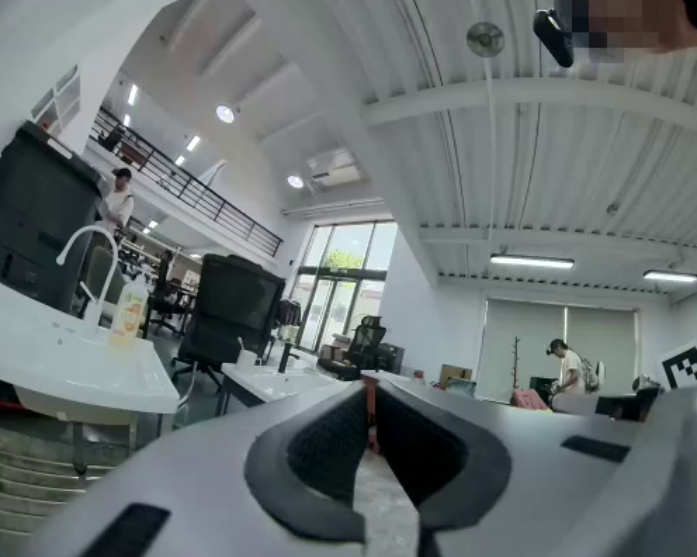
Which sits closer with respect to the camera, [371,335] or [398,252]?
[371,335]

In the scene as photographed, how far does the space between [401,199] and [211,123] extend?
241.64 inches

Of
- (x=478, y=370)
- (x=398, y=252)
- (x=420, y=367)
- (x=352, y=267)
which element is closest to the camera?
(x=478, y=370)

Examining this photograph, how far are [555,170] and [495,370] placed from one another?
3.55 metres

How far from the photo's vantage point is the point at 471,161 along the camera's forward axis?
166.7 cm

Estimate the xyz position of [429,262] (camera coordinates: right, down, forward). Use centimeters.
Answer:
(147.4, -29.8, 369.2)

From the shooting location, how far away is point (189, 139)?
453.8 cm

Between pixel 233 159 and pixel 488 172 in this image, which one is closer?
pixel 488 172

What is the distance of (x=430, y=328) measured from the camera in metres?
4.22

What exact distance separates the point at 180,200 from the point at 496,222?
272.86 inches

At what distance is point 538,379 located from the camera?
2.67m

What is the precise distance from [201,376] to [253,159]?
21.955 feet

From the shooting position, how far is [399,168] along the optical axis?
2.06 m

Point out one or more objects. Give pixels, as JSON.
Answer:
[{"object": "orange soap bottle", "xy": [131, 311]}]

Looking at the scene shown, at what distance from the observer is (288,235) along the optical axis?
25.280ft

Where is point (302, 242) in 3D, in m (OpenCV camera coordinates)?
(-1.577, -1.229, 7.199)

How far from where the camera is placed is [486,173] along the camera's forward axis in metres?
1.72

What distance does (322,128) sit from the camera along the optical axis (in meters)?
4.69
